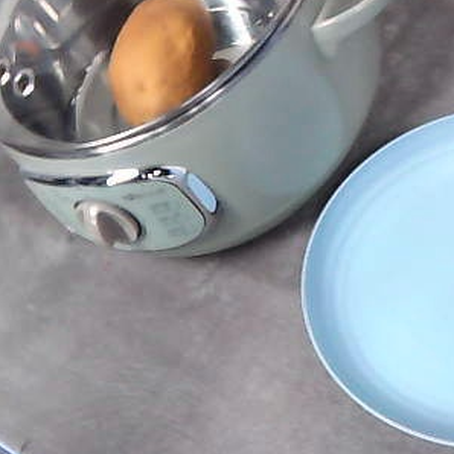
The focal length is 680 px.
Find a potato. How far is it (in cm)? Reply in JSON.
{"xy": [160, 64], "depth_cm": 41.2}
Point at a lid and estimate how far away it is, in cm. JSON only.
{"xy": [38, 37], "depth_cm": 45.2}
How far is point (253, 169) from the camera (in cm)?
38.2
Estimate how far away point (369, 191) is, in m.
0.421
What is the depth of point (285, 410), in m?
0.406
